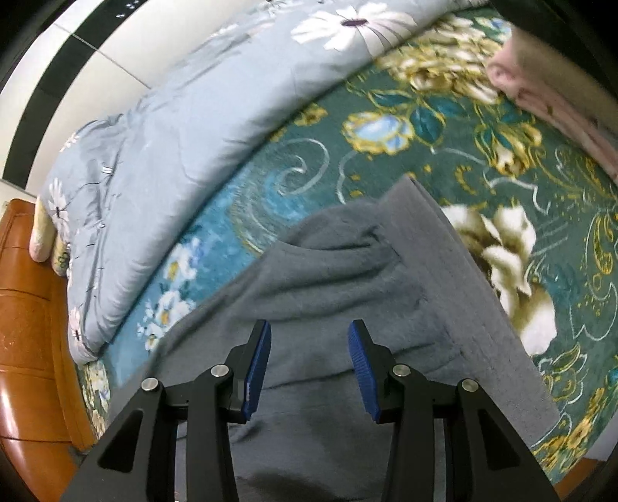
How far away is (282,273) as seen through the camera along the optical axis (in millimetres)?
192

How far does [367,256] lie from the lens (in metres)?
0.176

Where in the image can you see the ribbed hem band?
[464, 290]

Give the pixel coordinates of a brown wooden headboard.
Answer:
[27, 309]

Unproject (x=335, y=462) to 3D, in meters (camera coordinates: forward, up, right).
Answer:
(0.153, -0.166, 0.024)

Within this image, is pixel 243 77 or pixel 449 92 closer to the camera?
pixel 449 92

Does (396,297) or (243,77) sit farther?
(243,77)

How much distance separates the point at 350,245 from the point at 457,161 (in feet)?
0.465

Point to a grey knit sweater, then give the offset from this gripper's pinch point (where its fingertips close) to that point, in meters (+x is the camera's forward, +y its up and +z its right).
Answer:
(348, 278), offset (0.051, 0.028, 0.030)

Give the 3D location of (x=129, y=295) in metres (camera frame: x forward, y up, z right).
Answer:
(0.350, -0.052, -0.331)

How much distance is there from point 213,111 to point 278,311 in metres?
0.350

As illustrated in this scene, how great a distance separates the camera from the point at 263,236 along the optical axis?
0.261 metres

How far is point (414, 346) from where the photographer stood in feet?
0.512

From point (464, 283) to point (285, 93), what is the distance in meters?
0.303

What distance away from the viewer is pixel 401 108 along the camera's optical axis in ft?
0.721

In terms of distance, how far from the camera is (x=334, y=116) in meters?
0.258

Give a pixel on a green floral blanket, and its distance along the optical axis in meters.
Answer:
(483, 155), 0.170 meters

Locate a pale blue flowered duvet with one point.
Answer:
(174, 135)

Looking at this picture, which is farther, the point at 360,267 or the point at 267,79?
the point at 267,79

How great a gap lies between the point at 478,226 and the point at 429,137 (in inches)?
4.26

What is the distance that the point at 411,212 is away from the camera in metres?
0.164

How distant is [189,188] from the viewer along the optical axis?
0.293m
